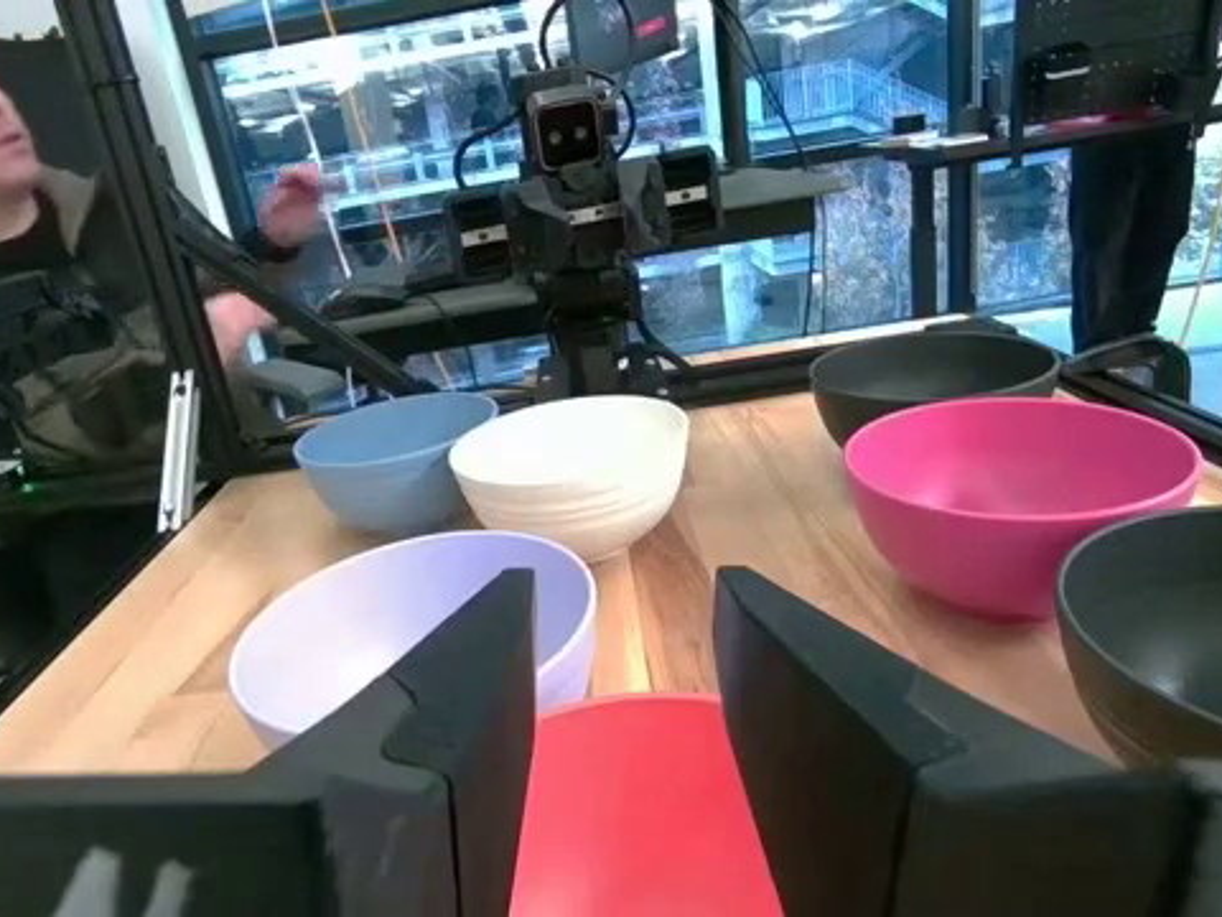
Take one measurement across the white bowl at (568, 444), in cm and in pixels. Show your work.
Actual span ≈ 13.0 cm
Edges: (459, 478), (681, 478)
Span in pixels = 681 - 459 = 222 px
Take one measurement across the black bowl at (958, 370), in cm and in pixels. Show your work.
Actual span ≈ 15.3 cm
Edges: (817, 401), (1048, 346)
Span in pixels = √((1048 - 817)² + (401 - 346)²) = 237 px
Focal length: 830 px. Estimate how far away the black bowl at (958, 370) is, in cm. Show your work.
Distance from the camera = focal length × actual span / span in pixels = 830 × 15.3 / 237 = 53.6 cm
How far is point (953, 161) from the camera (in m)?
2.303
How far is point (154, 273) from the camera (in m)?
0.714
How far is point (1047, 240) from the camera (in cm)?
305.9
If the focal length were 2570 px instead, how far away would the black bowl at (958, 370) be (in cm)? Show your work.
Distance from the camera = focal length × actual span / span in pixels = 2570 × 15.3 / 237 = 165.9 cm
